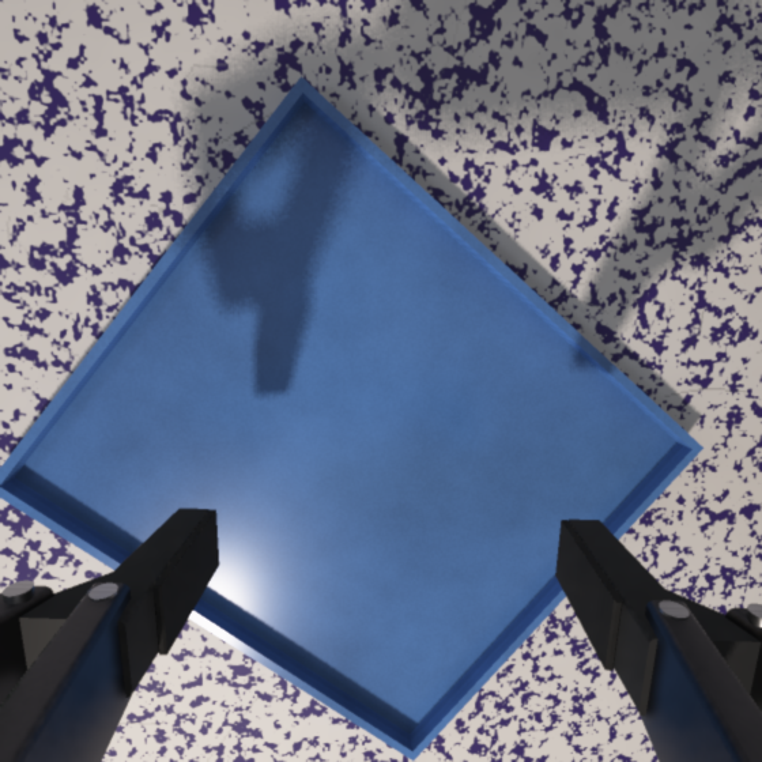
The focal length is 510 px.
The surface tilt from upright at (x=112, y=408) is 90 degrees.
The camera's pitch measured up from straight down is 12 degrees.
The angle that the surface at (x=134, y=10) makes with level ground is 0 degrees.
